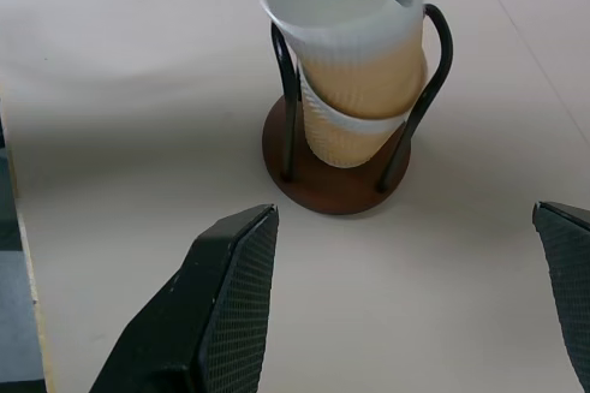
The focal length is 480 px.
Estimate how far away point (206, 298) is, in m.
0.066
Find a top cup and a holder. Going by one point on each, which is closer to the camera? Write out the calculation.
Top cup: at (356, 40), depth ≈ 18.5 cm
Holder: at (319, 186), depth ≈ 31.6 cm
Compare the depths: 18.5 < 31.6
Closer: top cup
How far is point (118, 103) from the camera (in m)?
0.326
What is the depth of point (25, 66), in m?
0.325
